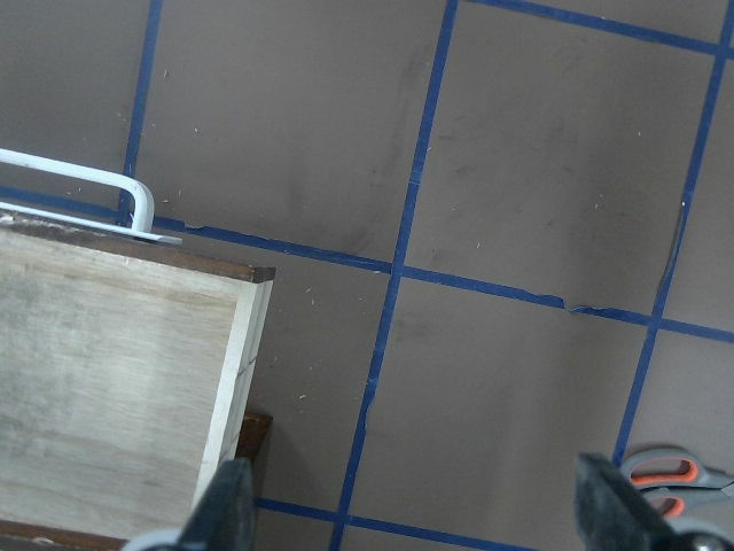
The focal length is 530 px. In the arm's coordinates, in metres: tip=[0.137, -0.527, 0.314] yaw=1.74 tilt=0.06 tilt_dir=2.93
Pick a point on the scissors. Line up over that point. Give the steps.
Scissors: at (673, 481)
Going straight down, the gripper lands at: (378, 325)
Error right in the picture ≈ 0.272 m
Error up in the picture ≈ -0.154 m
Picture right, in the arm's axes = (cos(yaw), sin(yaw)) = (cos(1.74), sin(1.74)) = (-0.168, 0.986)
Picture up, in the arm's axes = (-sin(yaw), cos(yaw)) = (-0.986, -0.168)
Move = error right × picture right + error up × picture up = 0.272 × (-0.168, 0.986) + (-0.154) × (-0.986, -0.168) = (0.106, 0.294) m
Goal = tip + move = (0.137, -0.527) + (0.106, 0.294) = (0.243, -0.233) m
Length of the move = √(0.106² + 0.294²) = 0.313 m
Lined up already (within 0.02 m)? 0.313 ≥ 0.02, so no
